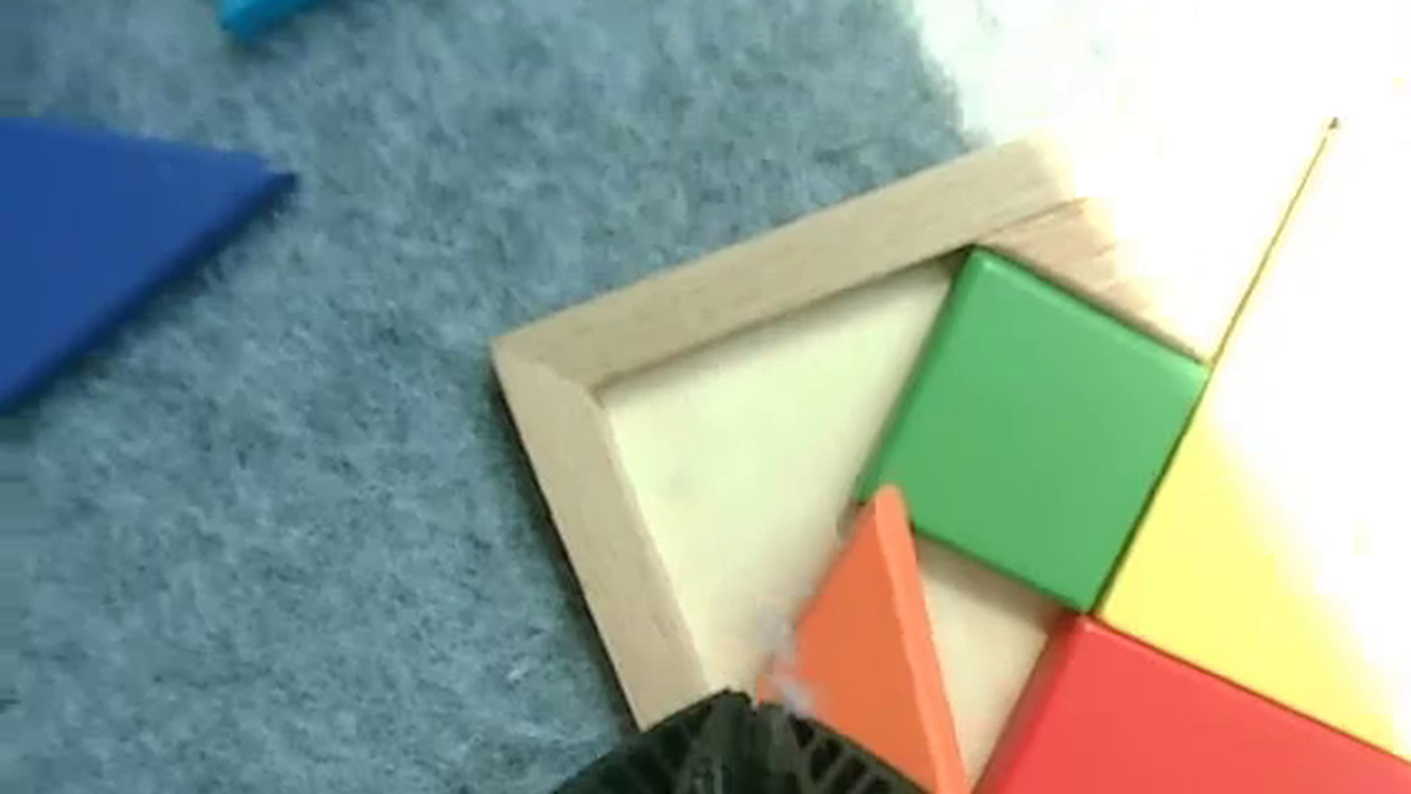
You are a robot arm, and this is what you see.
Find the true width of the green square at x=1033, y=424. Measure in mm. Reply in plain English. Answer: The real-world width of the green square at x=1033, y=424 is close to 36 mm.
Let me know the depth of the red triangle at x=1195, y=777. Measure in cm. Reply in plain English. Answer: The red triangle at x=1195, y=777 has a depth from the camera of 15 cm.
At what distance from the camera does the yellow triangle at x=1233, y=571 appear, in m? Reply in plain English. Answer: Seen from the camera, the yellow triangle at x=1233, y=571 lies at a depth of 0.15 m.
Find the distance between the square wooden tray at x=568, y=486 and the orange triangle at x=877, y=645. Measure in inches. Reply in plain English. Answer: The distance from the square wooden tray at x=568, y=486 to the orange triangle at x=877, y=645 is 2 in.
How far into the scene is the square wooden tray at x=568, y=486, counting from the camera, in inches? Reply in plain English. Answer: Looking through the camera, the square wooden tray at x=568, y=486 is about 6 in away.
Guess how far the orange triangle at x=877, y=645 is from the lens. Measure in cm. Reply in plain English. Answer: Relative to the camera, the orange triangle at x=877, y=645 sits at a depth of 14 cm.
